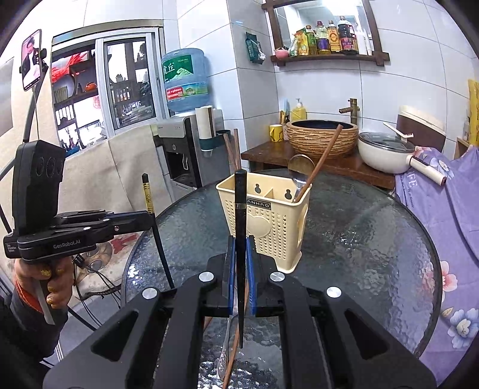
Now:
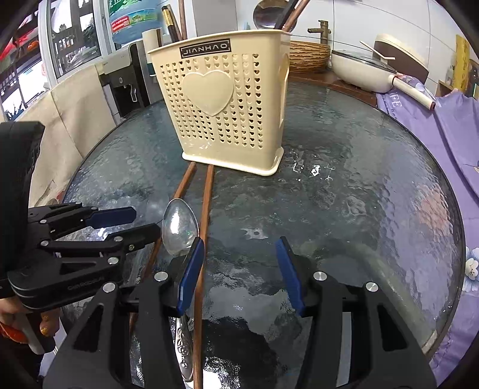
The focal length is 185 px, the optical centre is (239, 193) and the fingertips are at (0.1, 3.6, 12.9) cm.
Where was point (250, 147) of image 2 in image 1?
[278, 257]
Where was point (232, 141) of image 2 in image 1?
[268, 252]
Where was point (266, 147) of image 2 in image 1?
[288, 259]
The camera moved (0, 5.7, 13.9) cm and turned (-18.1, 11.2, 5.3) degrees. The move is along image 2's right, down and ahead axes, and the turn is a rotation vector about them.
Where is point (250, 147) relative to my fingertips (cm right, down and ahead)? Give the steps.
Match in image 1: (278, 257)
Lens distortion: too large to triangulate
Depth ~ 19.2 cm
Right of the camera = (x - centre x) * depth / focal length = (250 - 239) * 19.2 / 185 = 1.1 cm
Down from the camera = (y - centre y) * depth / focal length = (147 - 193) * 19.2 / 185 = -4.8 cm
Offset = (right, down, depth) - fingertips = (1.1, -4.8, 19.2) - (0.1, 3.6, 12.9) = (1.0, -8.4, 6.3) cm
Between the fingers? no
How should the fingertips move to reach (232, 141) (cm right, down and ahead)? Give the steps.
Match in image 1: (268, 252)
Lens distortion: too large to triangulate
Depth ~ 19.5 cm
Right of the camera = (x - centre x) * depth / focal length = (232 - 239) * 19.5 / 185 = -0.7 cm
Down from the camera = (y - centre y) * depth / focal length = (141 - 193) * 19.5 / 185 = -5.5 cm
Offset = (right, down, depth) - fingertips = (-0.7, -5.5, 19.5) - (0.1, 3.6, 12.9) = (-0.8, -9.1, 6.6) cm
Between the fingers? no
